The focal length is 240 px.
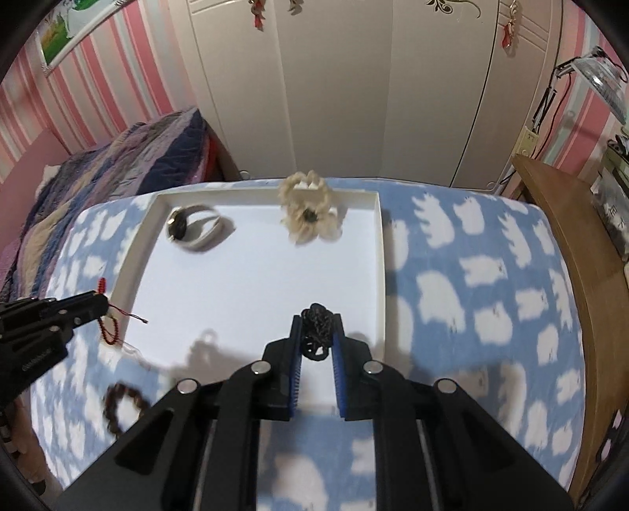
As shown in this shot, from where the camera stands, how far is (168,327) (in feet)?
0.80

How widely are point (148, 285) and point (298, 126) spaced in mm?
904

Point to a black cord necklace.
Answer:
(317, 328)

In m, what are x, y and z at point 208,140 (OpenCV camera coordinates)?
(-0.478, -0.530, 0.922)

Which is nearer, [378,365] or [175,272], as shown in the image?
[378,365]

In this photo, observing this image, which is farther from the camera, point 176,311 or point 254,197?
point 254,197

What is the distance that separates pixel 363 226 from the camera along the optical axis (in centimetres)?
29.9

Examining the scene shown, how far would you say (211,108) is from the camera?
0.83 m

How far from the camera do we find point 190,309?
256 millimetres

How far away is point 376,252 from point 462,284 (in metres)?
0.11

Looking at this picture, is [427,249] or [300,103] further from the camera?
[300,103]

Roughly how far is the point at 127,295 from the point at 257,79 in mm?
882

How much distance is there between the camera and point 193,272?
0.28 meters

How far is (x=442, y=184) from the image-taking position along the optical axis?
1.10 m

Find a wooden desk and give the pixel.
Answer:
[582,256]

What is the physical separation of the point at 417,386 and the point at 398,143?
3.610ft

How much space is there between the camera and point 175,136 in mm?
871

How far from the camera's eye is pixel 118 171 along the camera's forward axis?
828 millimetres

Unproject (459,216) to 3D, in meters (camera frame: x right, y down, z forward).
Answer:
(0.206, -0.060, 0.298)

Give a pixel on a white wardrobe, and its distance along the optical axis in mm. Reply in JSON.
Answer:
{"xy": [354, 79], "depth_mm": 721}
